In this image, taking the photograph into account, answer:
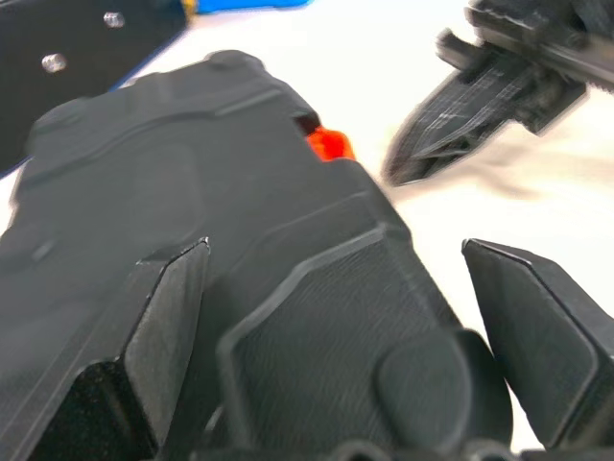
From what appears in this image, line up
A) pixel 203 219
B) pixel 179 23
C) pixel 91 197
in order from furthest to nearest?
pixel 179 23
pixel 91 197
pixel 203 219

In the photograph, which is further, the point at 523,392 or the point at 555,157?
the point at 555,157

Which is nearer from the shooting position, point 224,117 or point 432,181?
point 224,117

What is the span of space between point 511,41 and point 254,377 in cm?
15.5

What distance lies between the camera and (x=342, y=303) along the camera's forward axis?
97 mm

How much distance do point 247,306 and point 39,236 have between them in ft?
0.282

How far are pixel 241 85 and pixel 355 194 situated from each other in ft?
0.284

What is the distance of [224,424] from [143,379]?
0.029m

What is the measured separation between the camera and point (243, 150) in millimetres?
141

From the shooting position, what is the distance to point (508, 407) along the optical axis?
0.077 m

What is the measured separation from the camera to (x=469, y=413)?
76 mm

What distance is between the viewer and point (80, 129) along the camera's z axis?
180mm

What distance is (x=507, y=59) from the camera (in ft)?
0.506

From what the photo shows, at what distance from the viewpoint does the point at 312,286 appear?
0.102m

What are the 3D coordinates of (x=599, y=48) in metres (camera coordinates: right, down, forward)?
(0.103, -0.065, 0.130)

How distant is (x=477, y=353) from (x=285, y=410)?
0.045m

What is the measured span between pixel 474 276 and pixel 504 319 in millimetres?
15

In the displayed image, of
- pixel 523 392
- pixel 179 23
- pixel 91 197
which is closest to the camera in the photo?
pixel 523 392

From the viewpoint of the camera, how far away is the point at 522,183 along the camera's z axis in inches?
7.03

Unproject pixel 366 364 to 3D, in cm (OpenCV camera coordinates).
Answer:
(1.4, 3.0, 8.6)

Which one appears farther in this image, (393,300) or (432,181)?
(432,181)

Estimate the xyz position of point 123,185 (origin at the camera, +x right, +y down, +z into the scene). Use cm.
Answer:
(-7.1, -1.8, 14.5)

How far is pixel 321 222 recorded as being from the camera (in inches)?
4.54
